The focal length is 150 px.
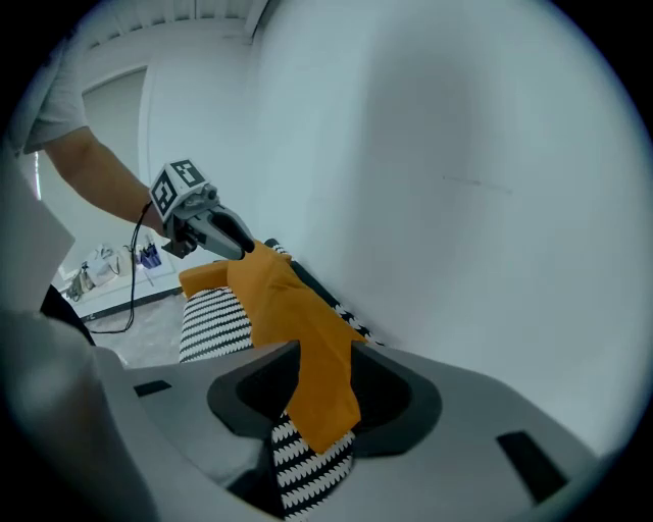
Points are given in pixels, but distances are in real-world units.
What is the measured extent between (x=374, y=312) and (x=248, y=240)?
328 mm

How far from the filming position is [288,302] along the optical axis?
381mm

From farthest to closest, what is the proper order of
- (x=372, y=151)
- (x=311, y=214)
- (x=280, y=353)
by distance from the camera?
(x=311, y=214) → (x=372, y=151) → (x=280, y=353)

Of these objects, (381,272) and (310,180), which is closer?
(381,272)

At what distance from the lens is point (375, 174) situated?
273 mm

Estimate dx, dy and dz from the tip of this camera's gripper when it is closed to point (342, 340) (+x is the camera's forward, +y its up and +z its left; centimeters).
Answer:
(17.9, -9.5, -3.4)

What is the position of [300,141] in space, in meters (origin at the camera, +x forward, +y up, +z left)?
(0.462, 0.446, 0.101)

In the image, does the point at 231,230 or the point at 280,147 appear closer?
the point at 231,230

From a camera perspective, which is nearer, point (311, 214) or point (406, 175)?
point (406, 175)

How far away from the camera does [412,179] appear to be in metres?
0.22

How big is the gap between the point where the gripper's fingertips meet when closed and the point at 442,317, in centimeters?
24.5

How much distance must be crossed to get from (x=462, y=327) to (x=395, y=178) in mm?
283

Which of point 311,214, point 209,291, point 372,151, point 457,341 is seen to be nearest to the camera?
point 457,341

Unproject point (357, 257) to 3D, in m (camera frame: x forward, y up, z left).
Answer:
(0.384, 0.019, -0.073)

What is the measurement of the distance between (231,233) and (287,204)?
0.48 meters

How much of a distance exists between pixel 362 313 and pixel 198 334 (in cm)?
76.4

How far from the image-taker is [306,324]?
1.054ft

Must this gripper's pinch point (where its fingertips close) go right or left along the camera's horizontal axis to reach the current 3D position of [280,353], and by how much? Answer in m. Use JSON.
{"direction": "left", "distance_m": 0.022}

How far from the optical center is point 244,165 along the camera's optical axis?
1.17m

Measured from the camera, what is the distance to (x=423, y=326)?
26.4cm

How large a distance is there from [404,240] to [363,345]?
227 millimetres

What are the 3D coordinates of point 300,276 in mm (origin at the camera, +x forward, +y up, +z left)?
(611, -48, 113)

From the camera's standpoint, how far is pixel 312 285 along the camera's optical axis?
1.819 feet

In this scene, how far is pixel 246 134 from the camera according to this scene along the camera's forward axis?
1.05 meters

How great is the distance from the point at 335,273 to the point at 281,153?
623 millimetres

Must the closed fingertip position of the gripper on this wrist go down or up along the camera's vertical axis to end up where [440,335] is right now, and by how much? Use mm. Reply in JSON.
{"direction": "down", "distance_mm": 79}

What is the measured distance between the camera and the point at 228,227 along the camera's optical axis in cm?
25.1
